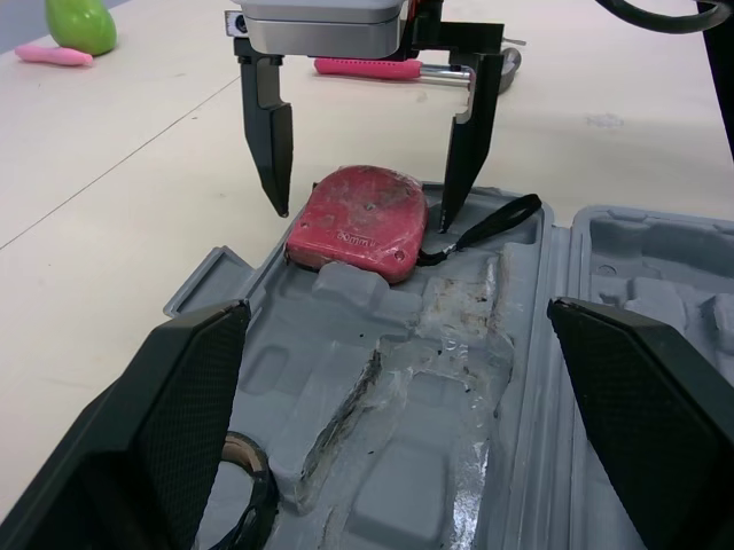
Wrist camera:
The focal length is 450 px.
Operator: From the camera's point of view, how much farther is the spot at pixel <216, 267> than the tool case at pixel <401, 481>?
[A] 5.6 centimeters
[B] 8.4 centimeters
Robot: A
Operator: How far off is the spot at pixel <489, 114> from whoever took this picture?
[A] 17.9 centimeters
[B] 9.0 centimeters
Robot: A
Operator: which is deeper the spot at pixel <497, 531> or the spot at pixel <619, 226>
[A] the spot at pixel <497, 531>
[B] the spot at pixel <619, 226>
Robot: B
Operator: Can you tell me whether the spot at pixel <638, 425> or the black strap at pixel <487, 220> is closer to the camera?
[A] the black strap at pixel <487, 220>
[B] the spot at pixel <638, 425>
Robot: B
